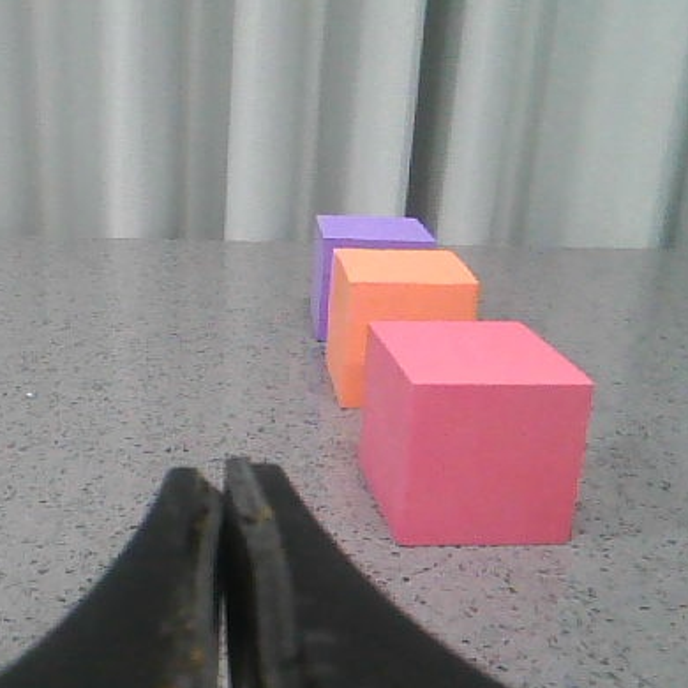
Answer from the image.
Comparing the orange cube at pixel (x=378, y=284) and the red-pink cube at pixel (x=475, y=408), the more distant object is the orange cube.
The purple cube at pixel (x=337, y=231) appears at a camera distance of 19.1 in.
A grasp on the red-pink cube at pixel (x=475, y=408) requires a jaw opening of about 3.2 in.
